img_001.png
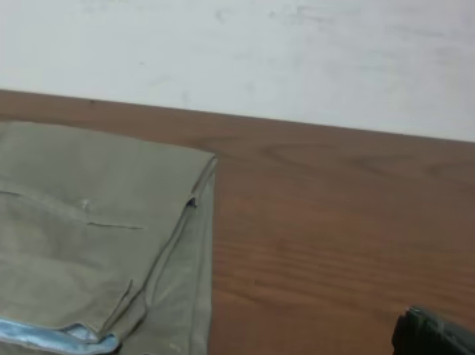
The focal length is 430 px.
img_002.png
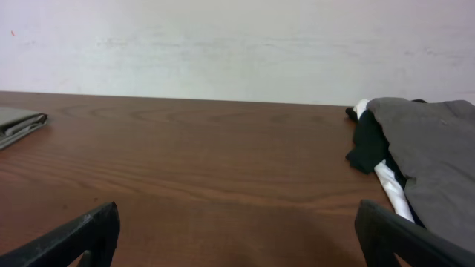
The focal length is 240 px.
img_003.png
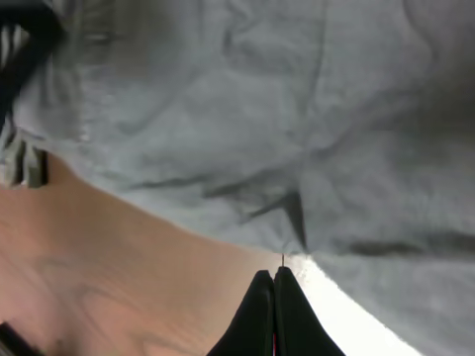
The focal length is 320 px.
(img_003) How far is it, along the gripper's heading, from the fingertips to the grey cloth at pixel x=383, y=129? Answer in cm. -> 8.7cm.
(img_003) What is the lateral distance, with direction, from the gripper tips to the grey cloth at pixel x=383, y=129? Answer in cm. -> 5.7cm right.
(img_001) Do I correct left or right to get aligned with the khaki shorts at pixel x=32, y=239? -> Left.
